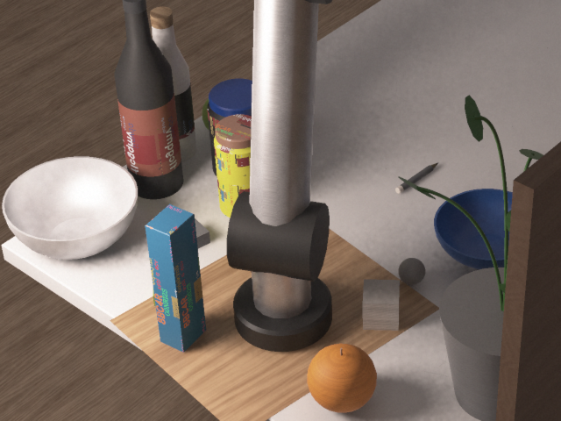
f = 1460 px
- Please tell me the depth of the bowl near (71, 206) as seen from the camera. No need to be exact.
- 2.0 m.
- Please tell me the depth of the spot at (198, 226) as seen from the camera. No need to be exact.
- 1.9 m.
- Please tell me the depth of the spot at (65, 338) as seen from the camera. No need to be exact.
- 3.2 m.
